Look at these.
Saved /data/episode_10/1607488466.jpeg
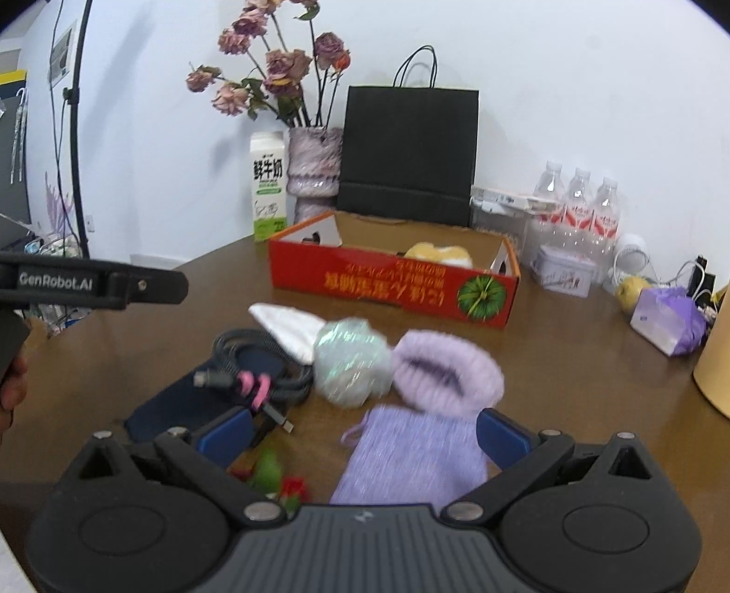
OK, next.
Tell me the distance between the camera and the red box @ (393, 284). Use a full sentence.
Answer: The red box @ (393, 284) is at a depth of 16.6in.
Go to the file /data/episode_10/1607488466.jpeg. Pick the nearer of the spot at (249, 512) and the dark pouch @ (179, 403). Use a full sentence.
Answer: Of the spot at (249, 512) and the dark pouch @ (179, 403), the lower depth value goes to the spot at (249, 512).
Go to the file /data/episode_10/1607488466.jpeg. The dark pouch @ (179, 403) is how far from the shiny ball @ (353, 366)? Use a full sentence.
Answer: A string stretched from the shiny ball @ (353, 366) to the dark pouch @ (179, 403) would measure 5.4in.
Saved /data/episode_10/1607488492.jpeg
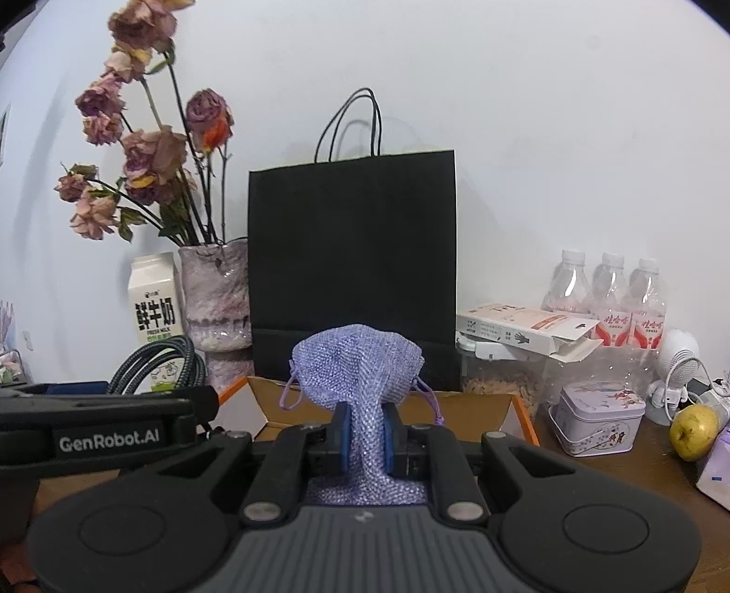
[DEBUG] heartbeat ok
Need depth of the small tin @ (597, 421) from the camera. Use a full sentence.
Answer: The distance between the lens and the small tin @ (597, 421) is 11.8in.
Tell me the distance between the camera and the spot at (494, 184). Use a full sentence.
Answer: The camera sees the spot at (494, 184) at a depth of 16.4in.
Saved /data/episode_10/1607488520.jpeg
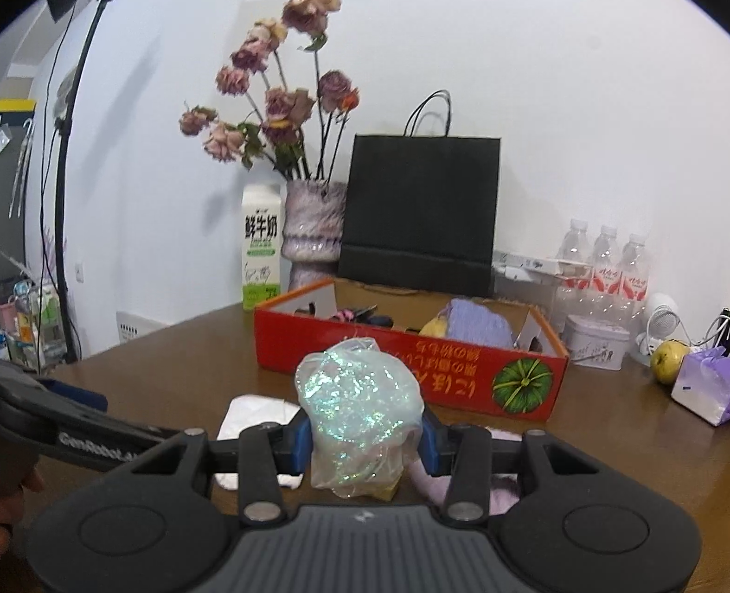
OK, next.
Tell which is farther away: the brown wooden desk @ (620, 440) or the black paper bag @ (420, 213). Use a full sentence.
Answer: Out of the brown wooden desk @ (620, 440) and the black paper bag @ (420, 213), the one further from the camera is the black paper bag.
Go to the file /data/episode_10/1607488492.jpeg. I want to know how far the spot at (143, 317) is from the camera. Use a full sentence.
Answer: Measured from the camera, the spot at (143, 317) is 16.1in away.
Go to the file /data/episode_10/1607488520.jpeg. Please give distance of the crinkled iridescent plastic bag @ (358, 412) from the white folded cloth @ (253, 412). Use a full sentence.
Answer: The segment joining the crinkled iridescent plastic bag @ (358, 412) and the white folded cloth @ (253, 412) has a length of 7.2in.
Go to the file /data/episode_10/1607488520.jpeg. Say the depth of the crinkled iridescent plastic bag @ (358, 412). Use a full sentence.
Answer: The estimated depth of the crinkled iridescent plastic bag @ (358, 412) from the camera is 4.5in.
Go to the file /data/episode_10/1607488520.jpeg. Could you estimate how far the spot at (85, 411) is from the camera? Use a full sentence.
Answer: The depth of the spot at (85, 411) is 4.2in.
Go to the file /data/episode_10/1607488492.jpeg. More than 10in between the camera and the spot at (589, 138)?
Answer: Yes.
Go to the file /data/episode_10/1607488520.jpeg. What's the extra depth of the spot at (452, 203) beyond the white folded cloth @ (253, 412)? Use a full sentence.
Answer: With the white folded cloth @ (253, 412) set to zero depth, the spot at (452, 203) sits at 9.8in.
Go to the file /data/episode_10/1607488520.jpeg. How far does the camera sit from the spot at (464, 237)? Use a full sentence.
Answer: The image puts the spot at (464, 237) at a depth of 20.1in.
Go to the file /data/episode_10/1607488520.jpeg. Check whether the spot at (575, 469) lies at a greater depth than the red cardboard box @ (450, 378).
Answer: No.
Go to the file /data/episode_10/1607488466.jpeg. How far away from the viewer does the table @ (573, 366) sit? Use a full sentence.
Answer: Measured from the camera, the table @ (573, 366) is 13.2in away.
